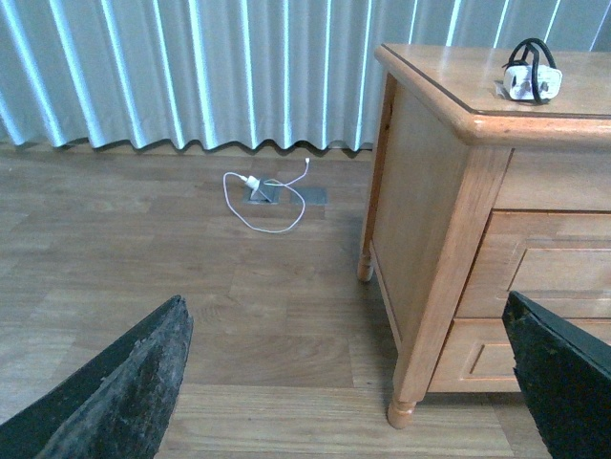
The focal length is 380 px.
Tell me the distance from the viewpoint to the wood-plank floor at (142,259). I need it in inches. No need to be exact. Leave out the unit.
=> 38
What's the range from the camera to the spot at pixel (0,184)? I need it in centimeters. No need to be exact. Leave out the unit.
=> 126
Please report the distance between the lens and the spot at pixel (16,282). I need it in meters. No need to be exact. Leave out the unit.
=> 0.89
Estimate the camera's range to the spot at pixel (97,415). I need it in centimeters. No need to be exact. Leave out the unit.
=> 7
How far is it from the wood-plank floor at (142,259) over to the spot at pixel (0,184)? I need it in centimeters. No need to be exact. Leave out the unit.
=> 71
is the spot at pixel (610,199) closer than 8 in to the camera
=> nope
